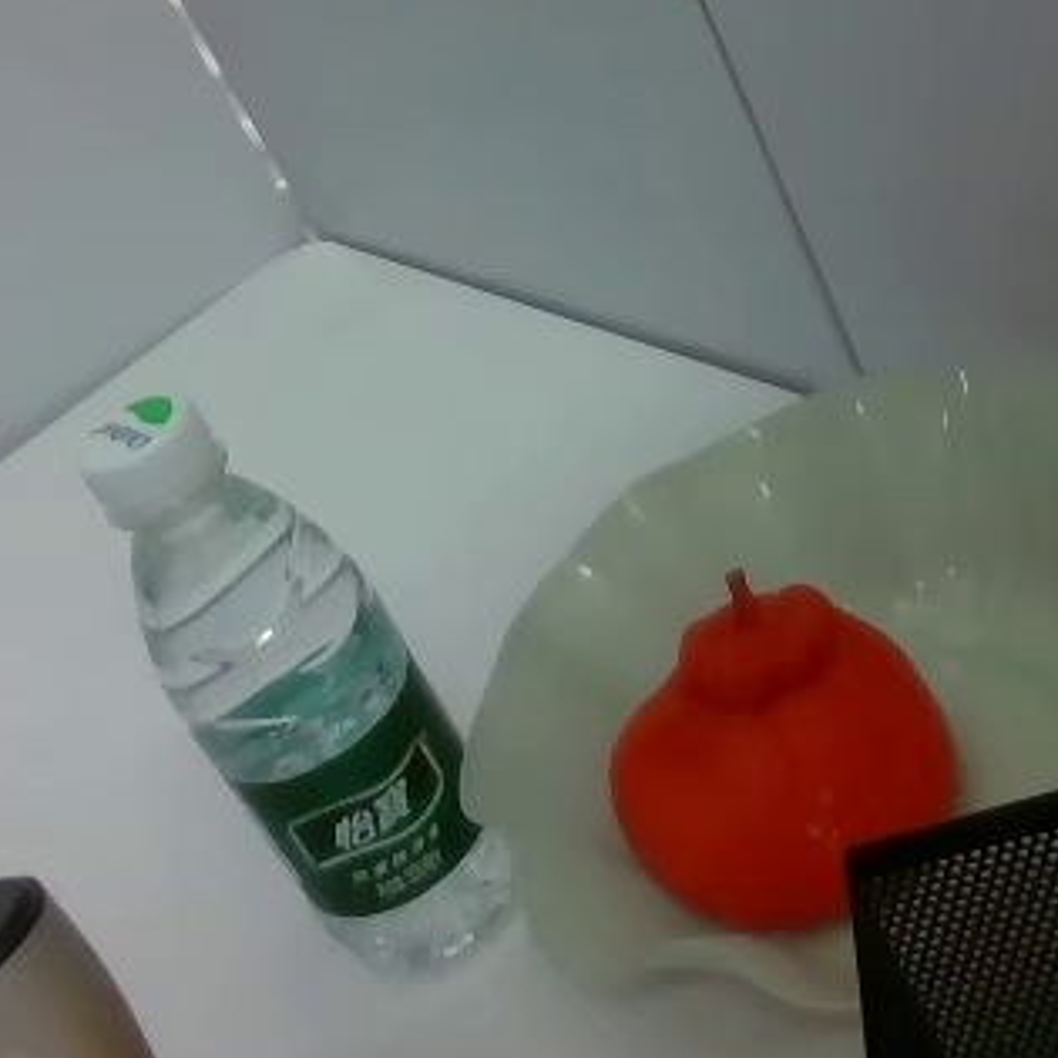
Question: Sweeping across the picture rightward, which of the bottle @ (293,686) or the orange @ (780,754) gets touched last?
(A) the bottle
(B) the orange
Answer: B

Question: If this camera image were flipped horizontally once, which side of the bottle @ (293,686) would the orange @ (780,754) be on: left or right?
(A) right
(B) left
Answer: B

